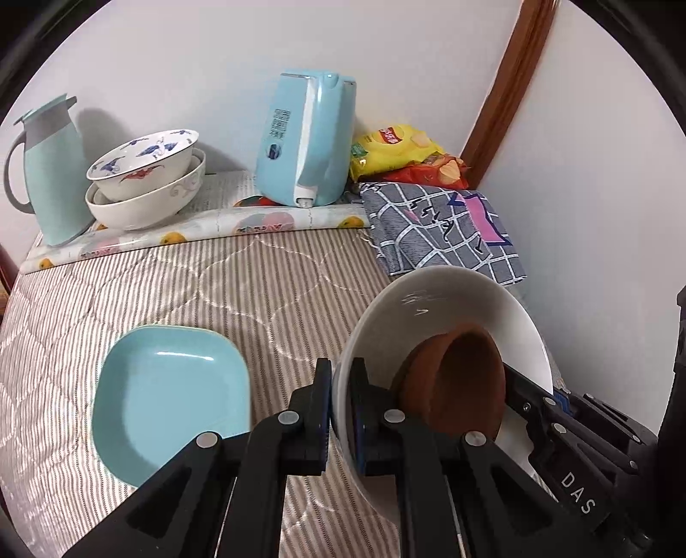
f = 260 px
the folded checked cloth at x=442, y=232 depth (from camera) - 35.6 cm.
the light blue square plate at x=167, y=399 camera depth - 18.3 cm.
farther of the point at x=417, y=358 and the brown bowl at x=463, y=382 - The brown bowl at x=463, y=382.
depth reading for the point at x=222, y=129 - 35.3 cm.
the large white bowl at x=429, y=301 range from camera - 12.6 cm.
